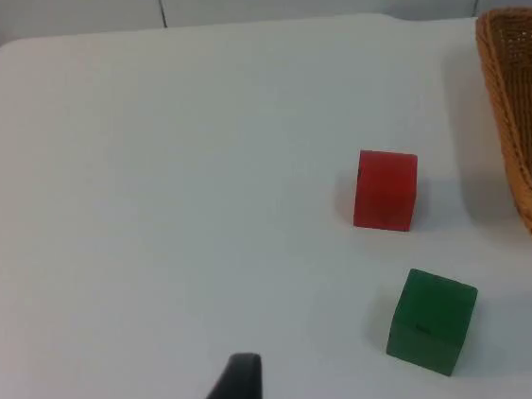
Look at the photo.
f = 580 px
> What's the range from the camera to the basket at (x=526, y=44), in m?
0.63 metres.
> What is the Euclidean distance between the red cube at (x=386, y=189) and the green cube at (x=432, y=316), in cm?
12 centimetres.
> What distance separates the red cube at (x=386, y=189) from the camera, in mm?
477 millimetres.
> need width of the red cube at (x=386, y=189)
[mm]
47 millimetres.
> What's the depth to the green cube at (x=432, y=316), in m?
0.40 metres.
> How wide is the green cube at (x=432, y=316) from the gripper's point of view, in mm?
48 millimetres.
